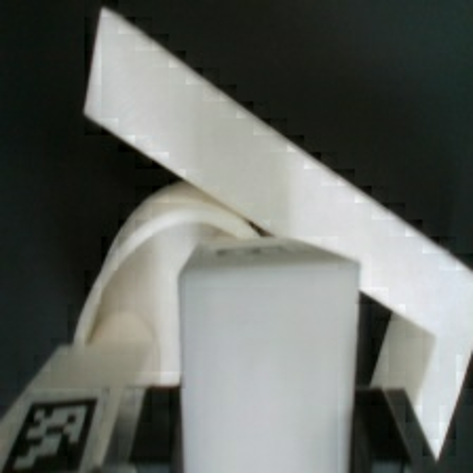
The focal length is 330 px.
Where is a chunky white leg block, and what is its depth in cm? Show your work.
Pixel: (269, 326)
Edge pixels: (184, 355), (355, 355)
Span in the image = 355 - 184 = 171 px
True span ≈ 3.7 cm
Distance from the camera = focal length * true span / span in the image = 330 * 3.7 / 171 = 7.1 cm
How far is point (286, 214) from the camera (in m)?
0.128
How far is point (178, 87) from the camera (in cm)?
11.4
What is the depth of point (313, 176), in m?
0.127
